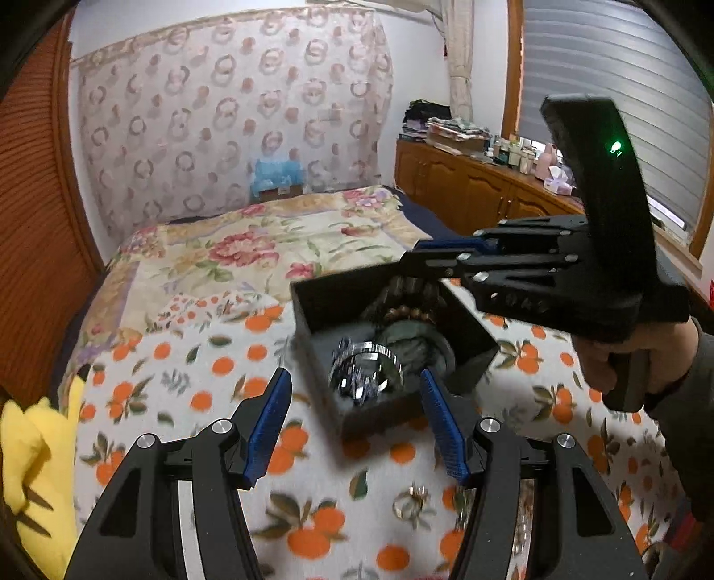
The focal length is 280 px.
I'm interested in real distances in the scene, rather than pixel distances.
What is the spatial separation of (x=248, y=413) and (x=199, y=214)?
207.0 centimetres

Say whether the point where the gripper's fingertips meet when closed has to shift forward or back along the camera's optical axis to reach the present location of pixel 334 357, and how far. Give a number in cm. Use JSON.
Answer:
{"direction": "forward", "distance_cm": 9.9}

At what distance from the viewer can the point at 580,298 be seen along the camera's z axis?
3.17 inches

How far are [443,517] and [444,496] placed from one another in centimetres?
1.6

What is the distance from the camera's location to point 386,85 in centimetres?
158.8

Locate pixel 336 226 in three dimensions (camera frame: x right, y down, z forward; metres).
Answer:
(-0.081, -0.316, 1.090)

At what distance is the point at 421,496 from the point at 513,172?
66.35 inches

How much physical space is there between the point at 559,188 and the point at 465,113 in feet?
3.423

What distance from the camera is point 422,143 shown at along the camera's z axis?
176.9 cm

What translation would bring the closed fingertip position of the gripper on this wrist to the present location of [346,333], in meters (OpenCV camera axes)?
(-0.009, -0.006, 0.132)

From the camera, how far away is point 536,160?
123.1 centimetres

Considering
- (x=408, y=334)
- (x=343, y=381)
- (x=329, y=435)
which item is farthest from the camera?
(x=408, y=334)

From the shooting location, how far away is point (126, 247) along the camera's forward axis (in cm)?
88.9

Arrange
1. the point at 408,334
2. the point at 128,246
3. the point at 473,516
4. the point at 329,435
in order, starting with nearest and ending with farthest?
1. the point at 473,516
2. the point at 329,435
3. the point at 408,334
4. the point at 128,246

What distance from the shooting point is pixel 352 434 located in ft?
0.565

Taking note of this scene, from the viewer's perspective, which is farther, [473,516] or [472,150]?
[472,150]

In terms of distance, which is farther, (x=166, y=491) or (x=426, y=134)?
(x=426, y=134)

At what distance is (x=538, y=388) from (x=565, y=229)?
160 millimetres

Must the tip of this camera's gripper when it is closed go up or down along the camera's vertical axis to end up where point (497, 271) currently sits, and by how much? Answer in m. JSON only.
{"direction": "up", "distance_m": 0.050}

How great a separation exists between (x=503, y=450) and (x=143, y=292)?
0.976 meters

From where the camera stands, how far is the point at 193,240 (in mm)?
1012

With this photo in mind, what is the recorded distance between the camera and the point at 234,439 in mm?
71

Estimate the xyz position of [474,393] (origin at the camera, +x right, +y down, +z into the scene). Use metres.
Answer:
(0.103, 0.078, 0.216)

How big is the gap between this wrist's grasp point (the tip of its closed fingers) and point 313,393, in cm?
9.8

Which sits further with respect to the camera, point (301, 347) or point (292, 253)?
point (292, 253)

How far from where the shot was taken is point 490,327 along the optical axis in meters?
0.276

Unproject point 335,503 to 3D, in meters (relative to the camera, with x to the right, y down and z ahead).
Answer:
(-0.014, 0.133, 0.148)
